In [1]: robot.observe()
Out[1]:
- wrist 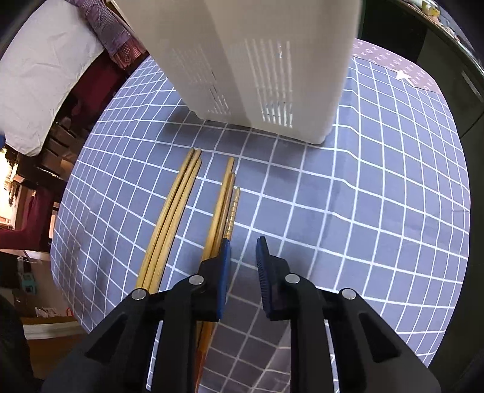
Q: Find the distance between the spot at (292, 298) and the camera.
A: Roughly 6.8 cm.
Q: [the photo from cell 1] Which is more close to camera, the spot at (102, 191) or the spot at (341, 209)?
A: The spot at (341, 209) is closest.
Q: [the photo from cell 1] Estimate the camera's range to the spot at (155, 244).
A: It's 15.3 cm away.
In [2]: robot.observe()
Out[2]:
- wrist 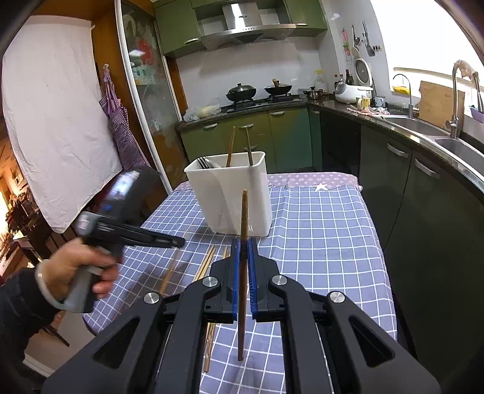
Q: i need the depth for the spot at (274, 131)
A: The spot at (274, 131) sits about 169.9 cm away.
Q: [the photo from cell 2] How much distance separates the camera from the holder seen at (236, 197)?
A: Close to 32.5 cm.
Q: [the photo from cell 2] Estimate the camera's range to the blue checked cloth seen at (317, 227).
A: Maybe 35.6 cm.
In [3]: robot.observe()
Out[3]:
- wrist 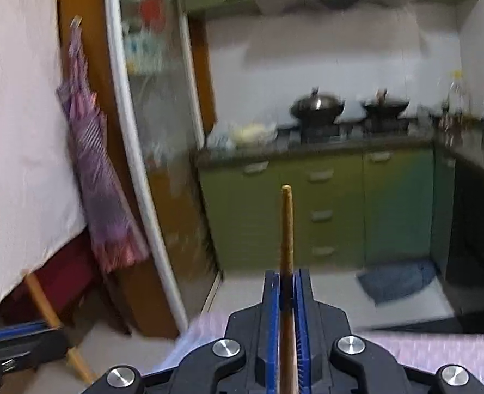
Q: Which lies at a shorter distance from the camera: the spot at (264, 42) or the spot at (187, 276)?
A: The closer one is the spot at (187, 276).
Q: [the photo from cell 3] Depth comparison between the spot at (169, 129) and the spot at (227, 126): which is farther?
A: The spot at (227, 126) lies farther out.
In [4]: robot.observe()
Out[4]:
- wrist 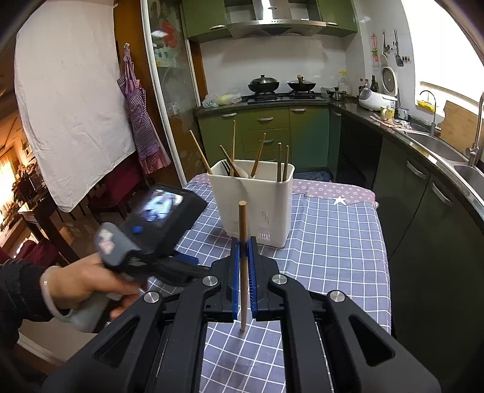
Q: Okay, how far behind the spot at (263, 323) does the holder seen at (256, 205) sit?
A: 7.0 cm, approximately.
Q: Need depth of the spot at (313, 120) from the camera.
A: The camera is 154.8 cm from the spot at (313, 120).
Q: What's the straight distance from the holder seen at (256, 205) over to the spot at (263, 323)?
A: That's roughly 19.5 cm.
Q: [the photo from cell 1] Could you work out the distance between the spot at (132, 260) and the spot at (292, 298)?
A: Straight line: 15.7 cm.
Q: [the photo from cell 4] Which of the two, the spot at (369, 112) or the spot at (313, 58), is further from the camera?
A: The spot at (313, 58) is further away.
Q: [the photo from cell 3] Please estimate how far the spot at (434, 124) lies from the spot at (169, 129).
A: Just about 148.5 cm.
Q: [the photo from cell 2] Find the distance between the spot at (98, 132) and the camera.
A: 96.8 cm, roughly.
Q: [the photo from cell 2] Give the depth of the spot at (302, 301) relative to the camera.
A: Maybe 6.5 cm.
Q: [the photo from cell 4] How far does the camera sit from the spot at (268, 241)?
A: Close to 36.1 cm.
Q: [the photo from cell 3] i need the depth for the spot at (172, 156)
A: It's about 159.3 cm away.
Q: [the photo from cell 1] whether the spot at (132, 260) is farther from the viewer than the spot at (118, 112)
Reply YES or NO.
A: NO
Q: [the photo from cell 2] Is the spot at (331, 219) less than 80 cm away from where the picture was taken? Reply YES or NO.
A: YES
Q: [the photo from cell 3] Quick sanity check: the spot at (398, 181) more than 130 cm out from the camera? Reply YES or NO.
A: YES
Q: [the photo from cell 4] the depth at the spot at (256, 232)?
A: 35.8 cm.
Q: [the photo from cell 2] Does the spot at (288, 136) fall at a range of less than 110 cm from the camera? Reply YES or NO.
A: NO
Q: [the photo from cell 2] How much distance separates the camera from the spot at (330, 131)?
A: The spot at (330, 131) sits about 122.3 cm away.
